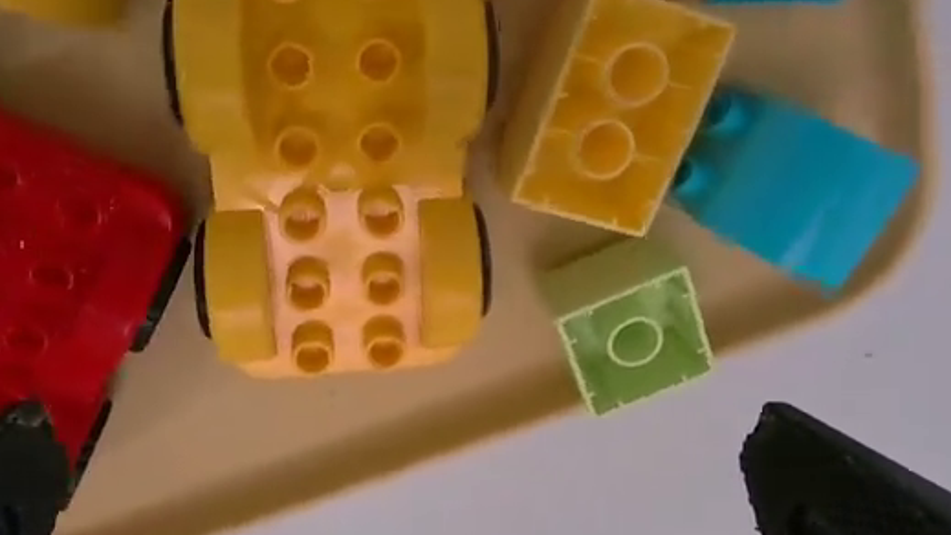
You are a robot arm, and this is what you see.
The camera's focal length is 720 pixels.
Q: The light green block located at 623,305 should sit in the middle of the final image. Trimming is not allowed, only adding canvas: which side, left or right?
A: Right
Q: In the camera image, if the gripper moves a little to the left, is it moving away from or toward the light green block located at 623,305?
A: Away from
